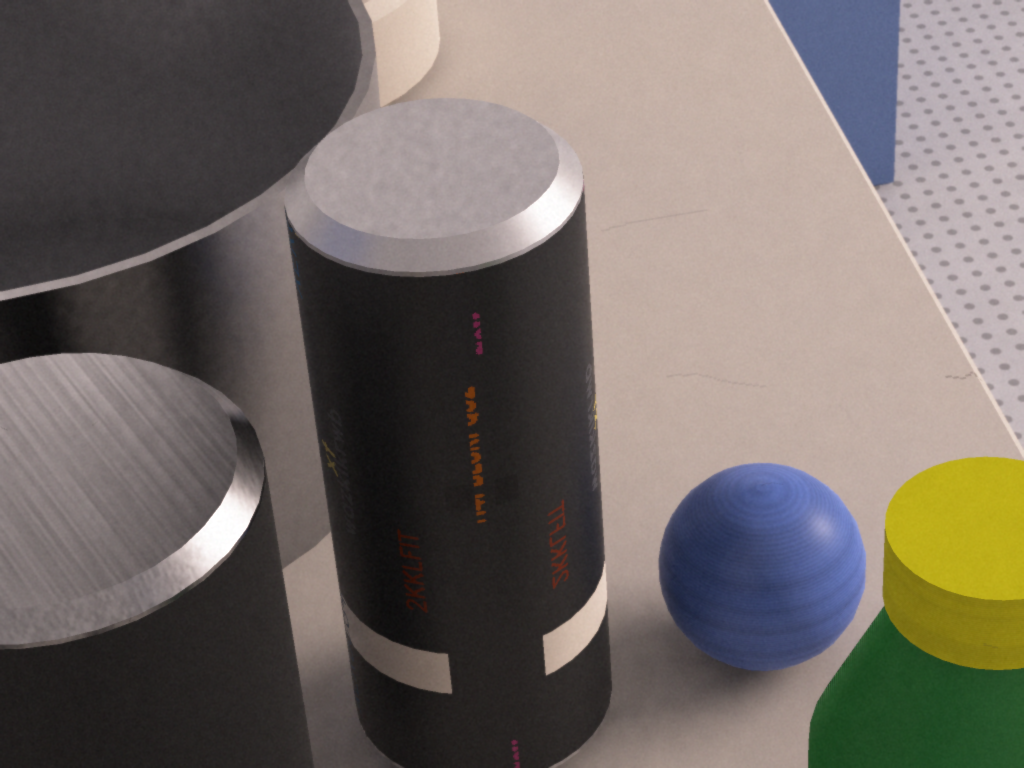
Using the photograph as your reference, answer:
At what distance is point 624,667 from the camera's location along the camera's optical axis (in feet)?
1.752

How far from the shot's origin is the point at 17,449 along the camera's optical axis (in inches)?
16.86

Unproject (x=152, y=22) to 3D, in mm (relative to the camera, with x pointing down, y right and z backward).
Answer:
(-91, -90, -635)

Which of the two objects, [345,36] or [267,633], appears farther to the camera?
[345,36]

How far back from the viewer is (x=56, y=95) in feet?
2.136

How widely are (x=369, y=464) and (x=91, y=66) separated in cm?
22.6

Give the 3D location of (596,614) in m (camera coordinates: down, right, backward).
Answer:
(0.045, 0.017, -0.497)

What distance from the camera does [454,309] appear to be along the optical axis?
432 millimetres

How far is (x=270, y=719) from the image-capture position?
17.26 inches

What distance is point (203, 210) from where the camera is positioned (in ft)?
2.186

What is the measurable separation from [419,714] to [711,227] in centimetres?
20.7

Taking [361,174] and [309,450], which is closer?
[361,174]

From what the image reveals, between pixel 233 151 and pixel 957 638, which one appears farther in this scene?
pixel 233 151

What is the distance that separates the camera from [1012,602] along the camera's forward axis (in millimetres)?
339

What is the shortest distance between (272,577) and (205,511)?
0.077 feet

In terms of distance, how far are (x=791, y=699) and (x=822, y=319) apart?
5.18 inches

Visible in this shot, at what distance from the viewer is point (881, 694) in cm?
36.1

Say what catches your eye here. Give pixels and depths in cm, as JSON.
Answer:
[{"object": "can", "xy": [457, 429], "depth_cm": 44.8}]
